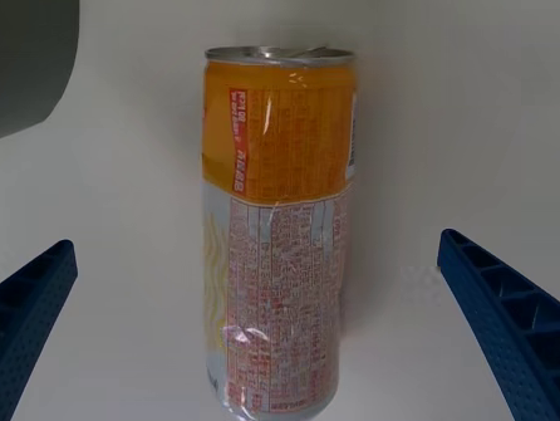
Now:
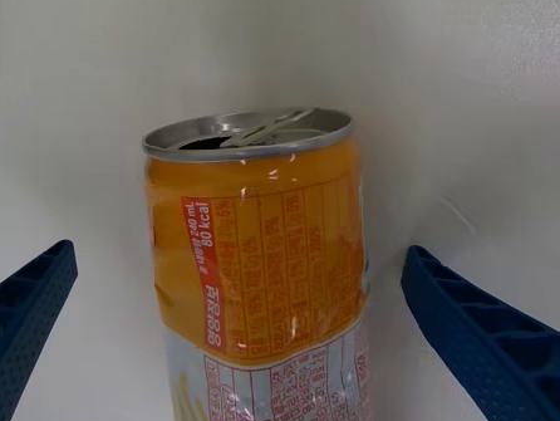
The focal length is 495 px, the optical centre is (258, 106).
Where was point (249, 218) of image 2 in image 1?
[271, 104]
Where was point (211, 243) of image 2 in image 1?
[244, 119]
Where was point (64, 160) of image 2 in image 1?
[142, 71]
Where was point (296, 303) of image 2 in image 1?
[295, 168]
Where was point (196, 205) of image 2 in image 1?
[238, 93]
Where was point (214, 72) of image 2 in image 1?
[262, 13]
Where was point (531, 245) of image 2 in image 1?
[478, 166]
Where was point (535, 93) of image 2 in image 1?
[495, 52]
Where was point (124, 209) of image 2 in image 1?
[183, 112]
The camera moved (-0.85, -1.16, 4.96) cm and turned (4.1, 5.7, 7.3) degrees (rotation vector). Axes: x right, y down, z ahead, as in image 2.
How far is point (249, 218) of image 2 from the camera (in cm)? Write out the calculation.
Match in image 1: (271, 104)
Lens distortion: small
With the camera's turn undone = (271, 104) rotated by (-4.1, -5.7, -7.3) degrees = (224, 141)
Parallax in y = 141 - 218 = -77 px
Pixels from centre = 141 - 106 = 35 px
Depth = (focal length * move down - pixels from centre * move ahead) / parallax = (495 * (-1.16) - 35 * 4.96) / (-77) = (-574.2 - 173.6) / (-77) = -747.8 / (-77) = 9.7 cm
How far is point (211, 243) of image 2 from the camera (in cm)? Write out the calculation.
Match in image 1: (244, 119)
Lens distortion: small
With the camera's turn undone = (244, 119) rotated by (-4.1, -5.7, -7.3) degrees = (198, 160)
Parallax in y = 160 - 243 = -83 px
Pixels from centre = 160 - 106 = 54 px
Depth = (focal length * move down - pixels from centre * move ahead) / parallax = (495 * (-1.16) - 54 * 4.96) / (-83) = (-574.2 - 267.84) / (-83) = -842.04 / (-83) = 10.1 cm
